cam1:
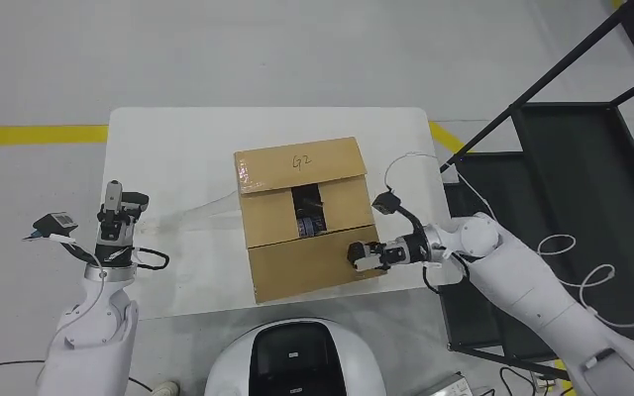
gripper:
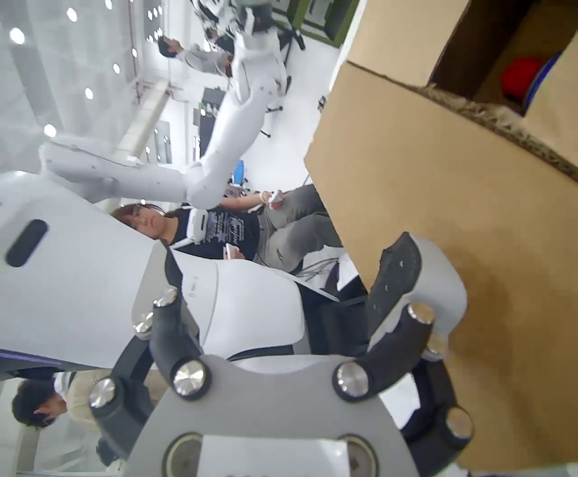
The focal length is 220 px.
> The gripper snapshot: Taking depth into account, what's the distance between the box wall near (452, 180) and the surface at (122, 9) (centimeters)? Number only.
673.4
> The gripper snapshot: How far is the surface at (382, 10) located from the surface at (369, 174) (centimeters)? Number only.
13.1
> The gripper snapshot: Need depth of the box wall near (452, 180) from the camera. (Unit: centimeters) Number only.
10.5
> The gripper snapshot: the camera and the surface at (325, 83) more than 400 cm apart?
Nope.
